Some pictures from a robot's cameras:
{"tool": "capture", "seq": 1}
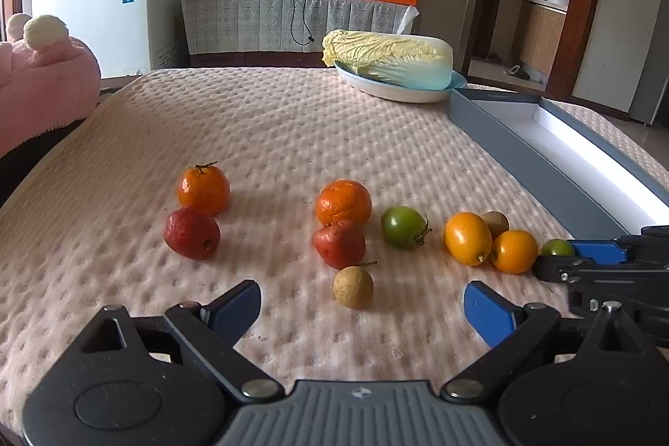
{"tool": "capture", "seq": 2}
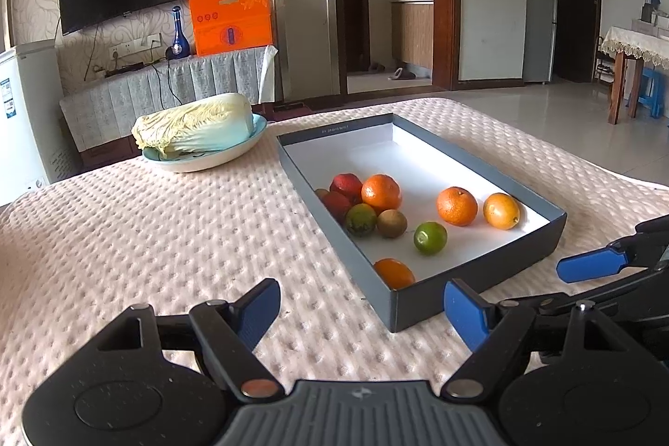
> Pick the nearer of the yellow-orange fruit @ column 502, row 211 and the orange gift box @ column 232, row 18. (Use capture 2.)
the yellow-orange fruit
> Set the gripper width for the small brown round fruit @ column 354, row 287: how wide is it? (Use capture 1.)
2.3 cm
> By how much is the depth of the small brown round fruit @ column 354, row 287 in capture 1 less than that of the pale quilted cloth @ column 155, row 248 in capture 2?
12.0 cm
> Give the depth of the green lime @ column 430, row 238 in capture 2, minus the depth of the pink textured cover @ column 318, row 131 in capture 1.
-9.0 cm
